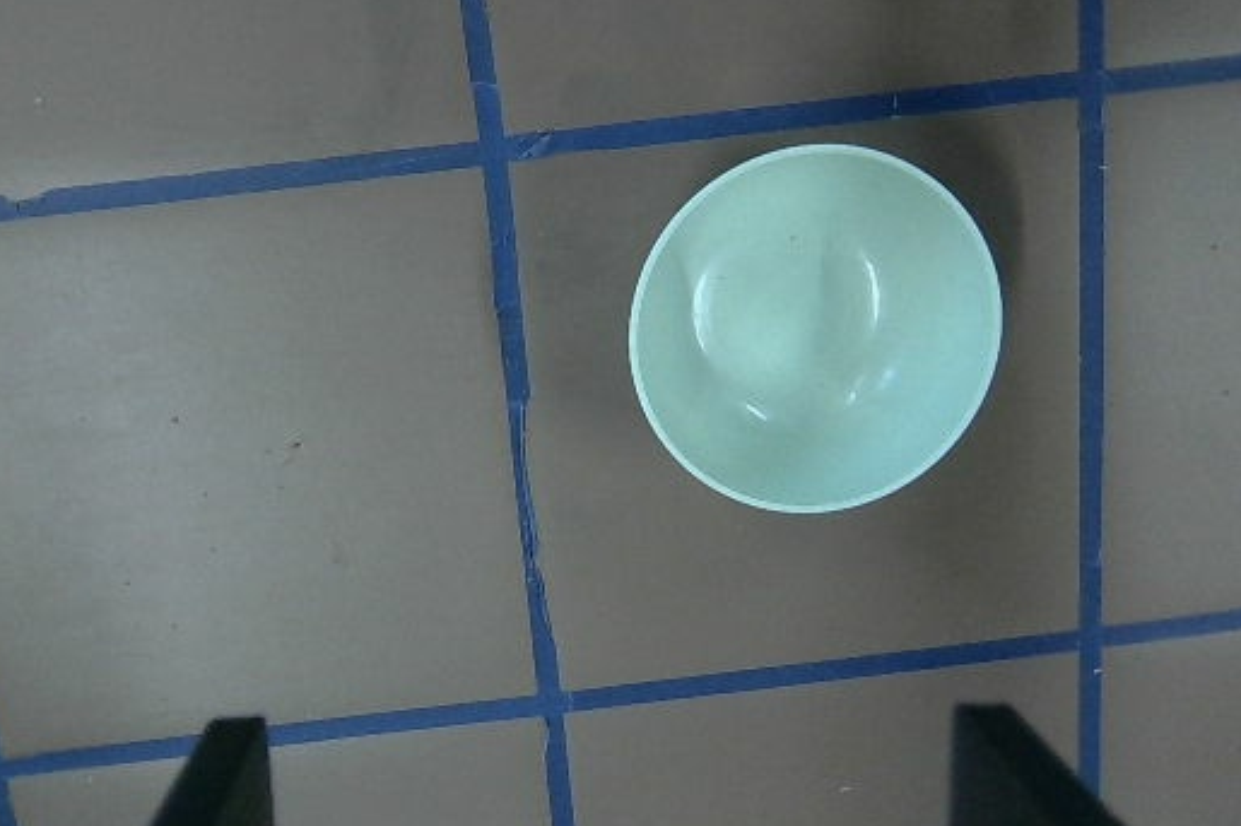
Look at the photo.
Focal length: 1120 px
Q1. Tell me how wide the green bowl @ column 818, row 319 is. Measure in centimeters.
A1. 13 centimeters

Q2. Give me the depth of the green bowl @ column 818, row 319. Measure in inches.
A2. 18 inches

